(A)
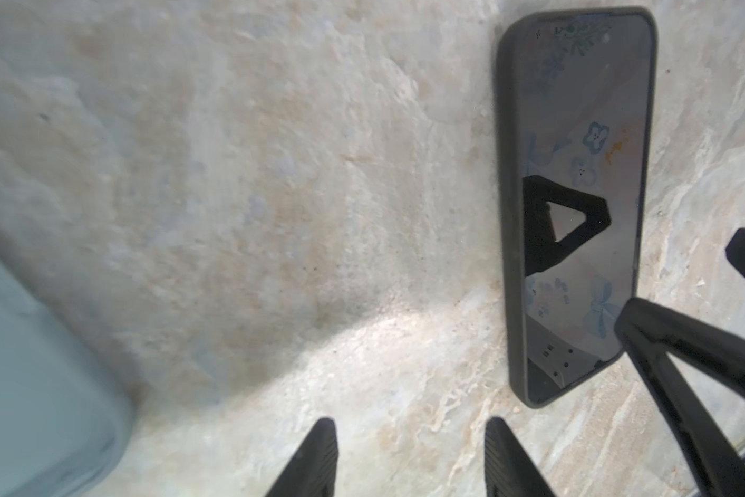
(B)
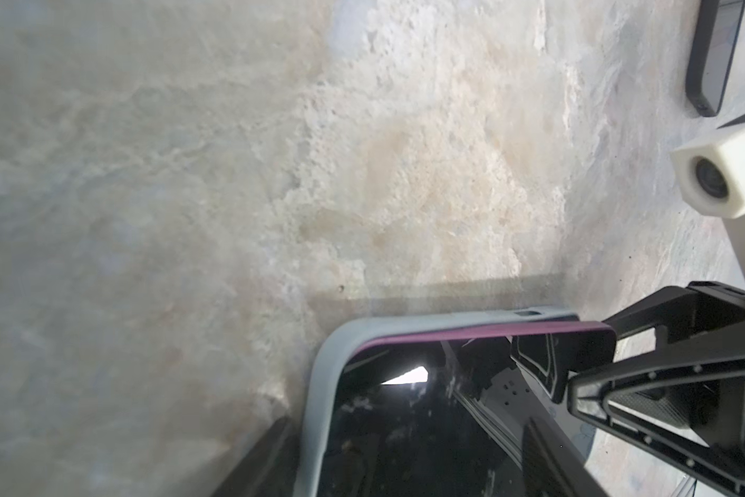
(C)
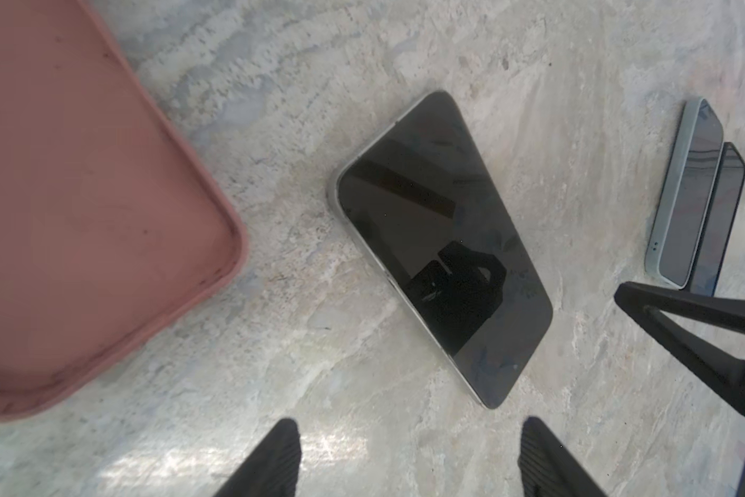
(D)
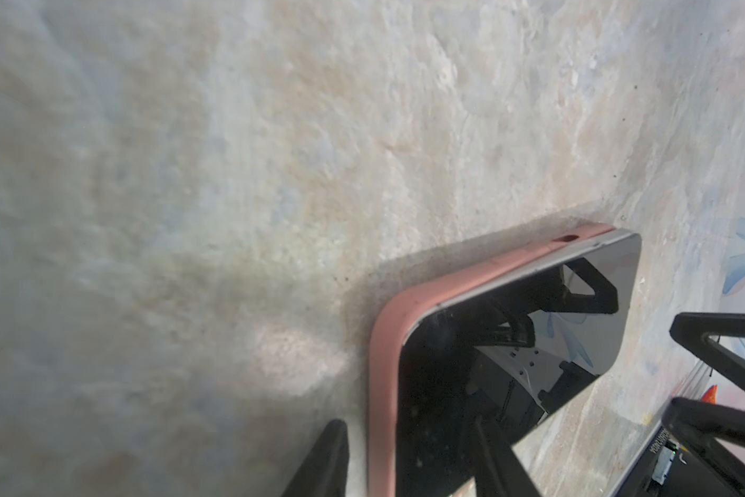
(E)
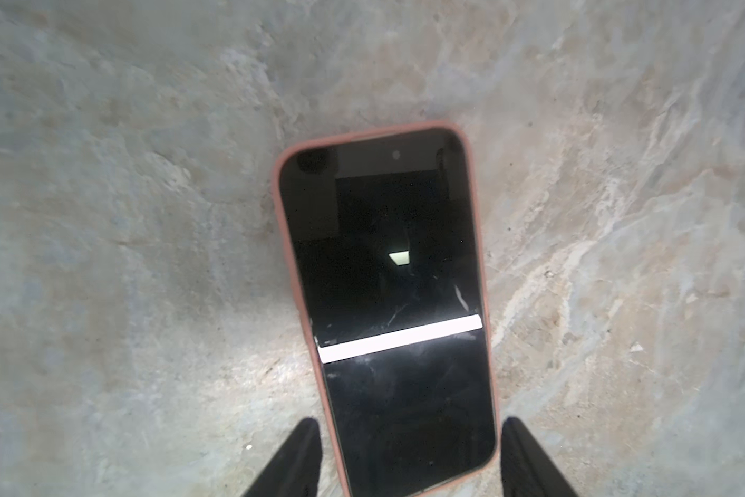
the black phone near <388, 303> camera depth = 140 mm
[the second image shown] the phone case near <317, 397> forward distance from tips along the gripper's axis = 5 mm
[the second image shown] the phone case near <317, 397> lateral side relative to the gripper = left
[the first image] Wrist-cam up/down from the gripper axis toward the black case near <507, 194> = up
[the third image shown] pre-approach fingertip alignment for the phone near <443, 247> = right by 17 mm / up by 9 mm
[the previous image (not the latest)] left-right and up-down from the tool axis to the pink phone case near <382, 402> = left by 6 mm / up by 8 mm
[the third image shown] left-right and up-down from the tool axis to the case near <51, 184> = left by 93 mm / up by 57 mm
